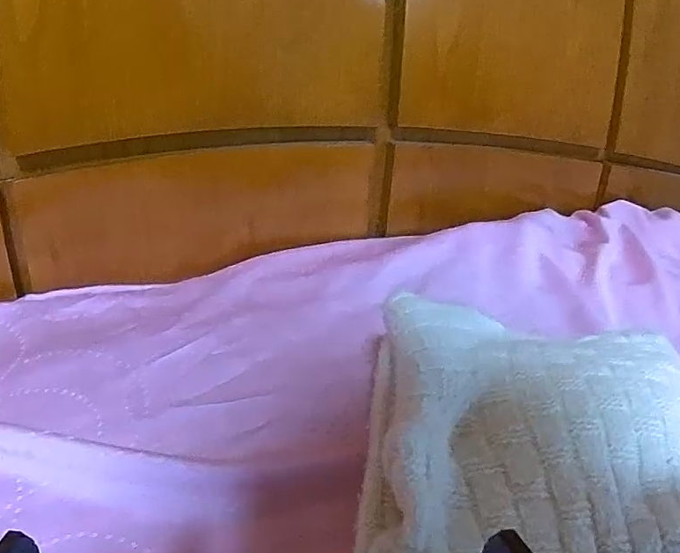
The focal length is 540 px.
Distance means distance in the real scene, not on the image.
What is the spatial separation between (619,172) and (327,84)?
19.47 inches

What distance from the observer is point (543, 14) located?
0.584 m

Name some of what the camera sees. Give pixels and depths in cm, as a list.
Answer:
- white knitted garment (538, 477): 24.0 cm
- glossy wooden panelled wall (170, 17): 42.2 cm

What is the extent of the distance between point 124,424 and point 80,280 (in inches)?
8.59

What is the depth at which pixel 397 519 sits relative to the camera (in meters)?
0.210

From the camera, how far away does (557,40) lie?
60.8cm

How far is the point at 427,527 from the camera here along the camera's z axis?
0.199m

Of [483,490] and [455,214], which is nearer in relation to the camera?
[483,490]

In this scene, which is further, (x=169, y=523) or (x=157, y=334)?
(x=157, y=334)

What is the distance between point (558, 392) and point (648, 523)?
9.2cm

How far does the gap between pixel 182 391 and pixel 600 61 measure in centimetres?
67.2

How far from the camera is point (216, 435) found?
0.309 metres

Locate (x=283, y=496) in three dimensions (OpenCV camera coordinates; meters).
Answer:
(-0.028, 0.115, 0.271)

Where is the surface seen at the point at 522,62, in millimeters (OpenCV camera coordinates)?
(223, -265, 600)

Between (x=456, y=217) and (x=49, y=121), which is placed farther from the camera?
(x=456, y=217)

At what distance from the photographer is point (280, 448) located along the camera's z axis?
30.2cm

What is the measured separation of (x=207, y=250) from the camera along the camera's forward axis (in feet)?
1.739

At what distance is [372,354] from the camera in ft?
1.342
